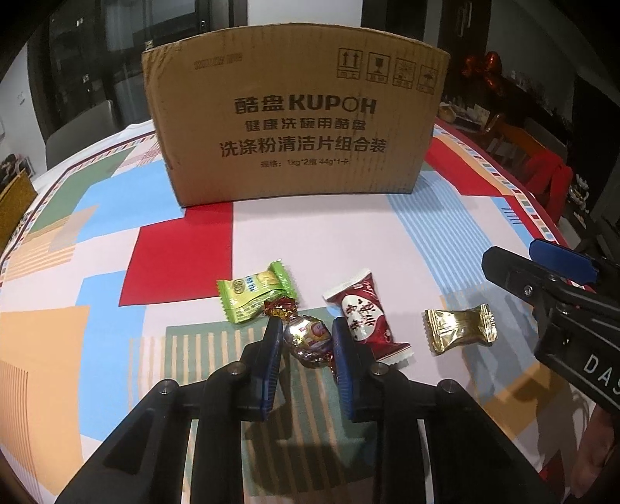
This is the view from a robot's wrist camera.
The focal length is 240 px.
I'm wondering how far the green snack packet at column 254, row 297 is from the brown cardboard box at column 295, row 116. 12.7 centimetres
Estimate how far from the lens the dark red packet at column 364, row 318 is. 12.3 centimetres
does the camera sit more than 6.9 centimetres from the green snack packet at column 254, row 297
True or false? true
